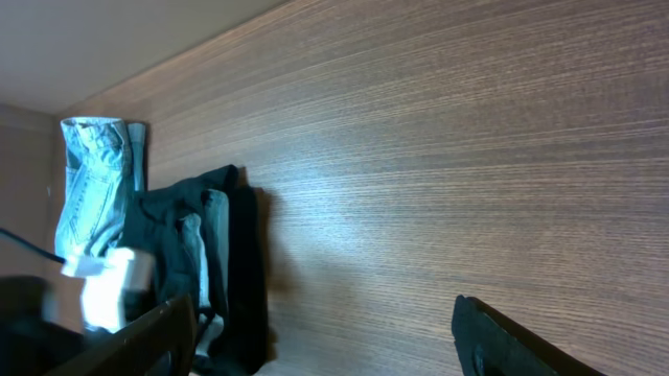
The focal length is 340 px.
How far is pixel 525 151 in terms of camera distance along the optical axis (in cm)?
27.2

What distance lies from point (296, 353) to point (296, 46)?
36.1 cm

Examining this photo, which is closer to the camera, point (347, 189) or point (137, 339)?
point (137, 339)

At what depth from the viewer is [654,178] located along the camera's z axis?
0.229 meters

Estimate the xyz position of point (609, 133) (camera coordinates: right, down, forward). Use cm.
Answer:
(20.3, -3.9, 24.4)

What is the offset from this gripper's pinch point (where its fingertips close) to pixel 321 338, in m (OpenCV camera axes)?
(-0.010, 0.128, 0.267)

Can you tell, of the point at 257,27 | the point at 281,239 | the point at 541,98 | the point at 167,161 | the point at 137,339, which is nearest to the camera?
the point at 137,339

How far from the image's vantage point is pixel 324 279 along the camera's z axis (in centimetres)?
36.6

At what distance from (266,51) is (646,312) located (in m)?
0.452

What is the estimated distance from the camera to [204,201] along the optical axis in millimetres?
379

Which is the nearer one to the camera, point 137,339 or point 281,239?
point 137,339

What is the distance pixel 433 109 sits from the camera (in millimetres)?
316

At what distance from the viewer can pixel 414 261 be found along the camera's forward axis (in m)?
0.314

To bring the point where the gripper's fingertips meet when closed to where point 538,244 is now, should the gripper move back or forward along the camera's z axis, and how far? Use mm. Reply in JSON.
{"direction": "forward", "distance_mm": 167}

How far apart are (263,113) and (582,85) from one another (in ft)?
1.091

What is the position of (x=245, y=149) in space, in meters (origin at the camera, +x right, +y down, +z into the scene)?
(-0.114, -0.049, 0.450)

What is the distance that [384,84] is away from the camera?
1.137 ft

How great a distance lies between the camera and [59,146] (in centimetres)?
81.1

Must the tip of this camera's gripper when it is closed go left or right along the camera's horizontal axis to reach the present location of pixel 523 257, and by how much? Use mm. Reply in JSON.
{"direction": "right", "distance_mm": 152}

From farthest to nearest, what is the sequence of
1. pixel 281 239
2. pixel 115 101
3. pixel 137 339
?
pixel 115 101 → pixel 281 239 → pixel 137 339

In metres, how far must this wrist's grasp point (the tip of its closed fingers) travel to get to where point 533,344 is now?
0.050

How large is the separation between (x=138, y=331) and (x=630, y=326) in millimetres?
299

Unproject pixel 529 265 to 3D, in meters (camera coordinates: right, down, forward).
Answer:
(0.156, 0.062, 0.264)

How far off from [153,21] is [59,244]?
18.70 inches

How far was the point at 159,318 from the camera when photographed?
75 mm

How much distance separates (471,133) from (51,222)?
37.09 inches

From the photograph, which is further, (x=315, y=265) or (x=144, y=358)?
(x=315, y=265)
